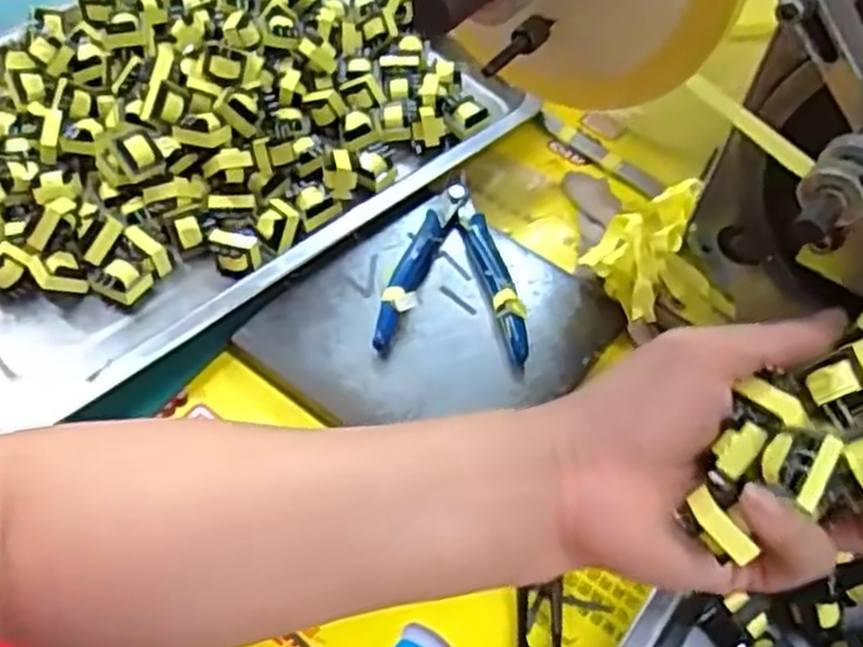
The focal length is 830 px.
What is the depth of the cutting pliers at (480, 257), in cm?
43.0
